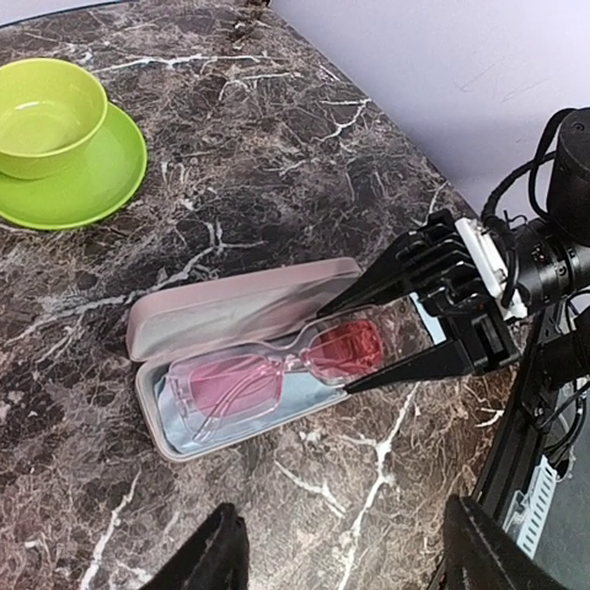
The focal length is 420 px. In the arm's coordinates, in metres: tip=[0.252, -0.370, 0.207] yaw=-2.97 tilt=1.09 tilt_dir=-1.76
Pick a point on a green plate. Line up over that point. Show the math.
Green plate: pixel (75, 197)
Spot straight below the gripper: (179, 519)
Gap right in the picture ≈ -0.126 m
Gap up in the picture ≈ 0.212 m
Picture right, in the arm's axes = (cos(yaw), sin(yaw)) = (cos(-2.97), sin(-2.97)) = (-0.985, -0.171)
Picture up, in the arm's axes = (-sin(yaw), cos(yaw)) = (0.171, -0.985)
Move = gap right × picture right + gap up × picture up = -0.126 × (-0.985, -0.171) + 0.212 × (0.171, -0.985) = (0.160, -0.187) m
New position = tip + move = (0.252, -0.370) + (0.160, -0.187) = (0.412, -0.557) m
Length of the move = √(0.160² + (-0.187)²) = 0.246 m
Lined up before the move (within 0.02 m)? 0.246 ≥ 0.02, so no
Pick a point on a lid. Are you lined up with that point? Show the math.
Lid: pixel (253, 306)
Spot straight below the gripper: (179, 519)
Gap right in the picture ≈ 0.016 m
Gap up in the picture ≈ 0.128 m
Picture right, in the arm's axes = (cos(yaw), sin(yaw)) = (cos(-2.97), sin(-2.97)) = (-0.985, -0.171)
Picture up, in the arm's axes = (-sin(yaw), cos(yaw)) = (0.171, -0.985)
Move = gap right × picture right + gap up × picture up = 0.016 × (-0.985, -0.171) + 0.128 × (0.171, -0.985) = (0.006, -0.129) m
New position = tip + move = (0.252, -0.370) + (0.006, -0.129) = (0.258, -0.499) m
Length of the move = √(0.006² + (-0.129)²) = 0.129 m
Lined up (within 0.02 m)? 0.129 ≥ 0.02, so no
